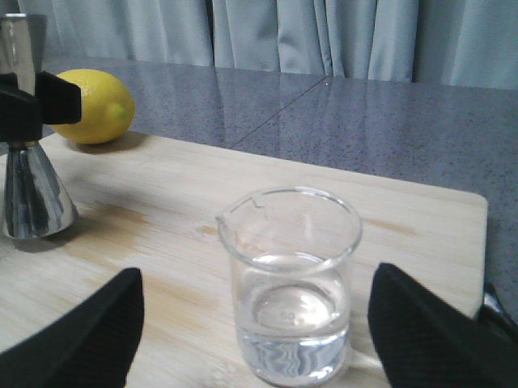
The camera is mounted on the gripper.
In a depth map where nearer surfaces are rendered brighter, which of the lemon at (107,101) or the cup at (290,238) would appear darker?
the lemon
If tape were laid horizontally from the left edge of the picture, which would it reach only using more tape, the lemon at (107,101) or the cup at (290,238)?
the cup
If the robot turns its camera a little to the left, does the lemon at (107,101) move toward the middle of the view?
yes
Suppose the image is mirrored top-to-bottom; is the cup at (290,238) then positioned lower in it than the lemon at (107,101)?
no
